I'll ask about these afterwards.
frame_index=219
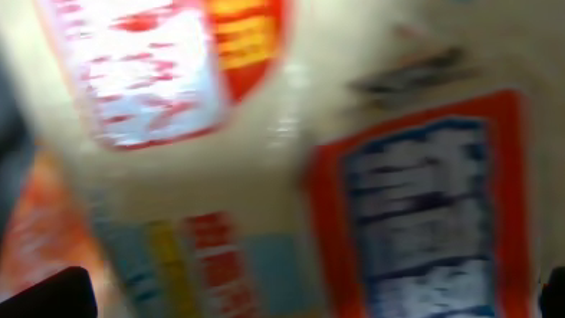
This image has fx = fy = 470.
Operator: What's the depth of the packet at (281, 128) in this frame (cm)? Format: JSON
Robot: {"result_cm": 7.7}
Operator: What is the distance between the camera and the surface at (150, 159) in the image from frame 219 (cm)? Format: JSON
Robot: {"result_cm": 7.8}
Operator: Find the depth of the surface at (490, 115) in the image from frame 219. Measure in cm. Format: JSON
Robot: {"result_cm": 8.0}
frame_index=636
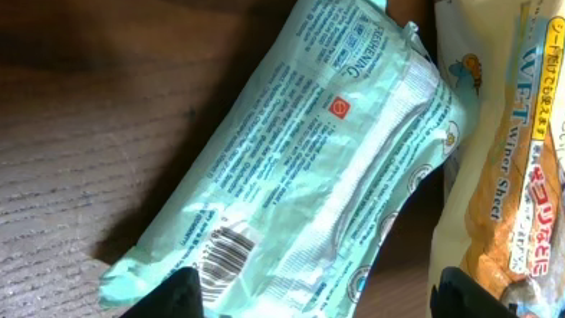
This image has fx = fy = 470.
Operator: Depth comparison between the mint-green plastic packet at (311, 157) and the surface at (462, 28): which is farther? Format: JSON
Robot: {"result": "surface at (462, 28)"}
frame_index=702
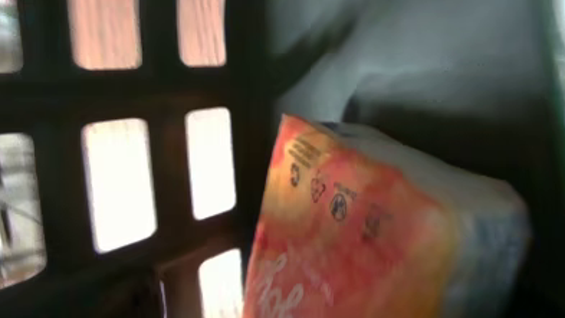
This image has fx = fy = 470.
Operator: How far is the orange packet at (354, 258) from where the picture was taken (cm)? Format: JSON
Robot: {"result_cm": 7.8}
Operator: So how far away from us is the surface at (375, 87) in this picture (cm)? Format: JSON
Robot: {"result_cm": 10.2}
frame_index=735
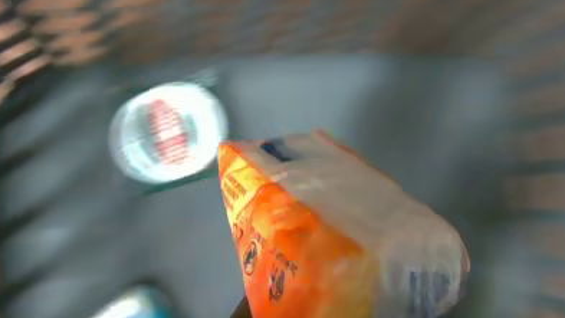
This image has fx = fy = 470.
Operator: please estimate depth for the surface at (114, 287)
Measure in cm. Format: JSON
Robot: {"result_cm": 29.4}
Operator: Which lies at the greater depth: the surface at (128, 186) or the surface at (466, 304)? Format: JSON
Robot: {"result": "surface at (466, 304)"}
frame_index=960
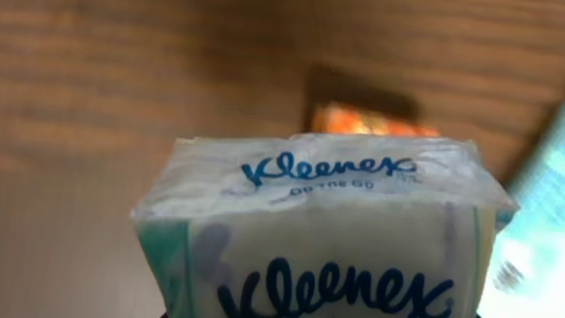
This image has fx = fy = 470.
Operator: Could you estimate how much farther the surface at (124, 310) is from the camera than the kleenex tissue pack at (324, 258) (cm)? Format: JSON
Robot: {"result_cm": 16.1}
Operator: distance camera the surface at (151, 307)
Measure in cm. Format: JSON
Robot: {"result_cm": 21.9}
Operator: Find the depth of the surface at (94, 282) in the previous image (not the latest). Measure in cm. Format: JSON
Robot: {"result_cm": 29.1}
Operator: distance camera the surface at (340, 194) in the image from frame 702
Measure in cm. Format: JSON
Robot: {"result_cm": 8.3}
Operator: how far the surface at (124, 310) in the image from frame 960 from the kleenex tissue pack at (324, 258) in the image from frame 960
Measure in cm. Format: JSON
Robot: {"result_cm": 18.6}
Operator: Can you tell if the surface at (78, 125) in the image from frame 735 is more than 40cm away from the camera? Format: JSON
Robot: {"result": false}
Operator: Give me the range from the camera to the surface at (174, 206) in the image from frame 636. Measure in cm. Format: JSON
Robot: {"result_cm": 13.4}
